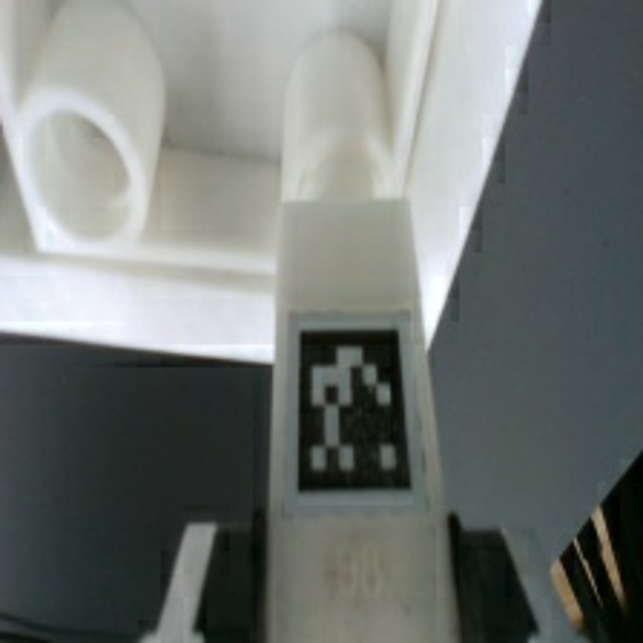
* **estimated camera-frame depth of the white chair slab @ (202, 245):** 13.6 cm
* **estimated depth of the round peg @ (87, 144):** 13.8 cm
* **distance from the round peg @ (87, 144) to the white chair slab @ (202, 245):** 3.9 cm
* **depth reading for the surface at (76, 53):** 11.3 cm
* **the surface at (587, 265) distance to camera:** 18.3 cm
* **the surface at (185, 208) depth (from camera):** 14.0 cm
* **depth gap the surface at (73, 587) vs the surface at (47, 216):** 18.1 cm
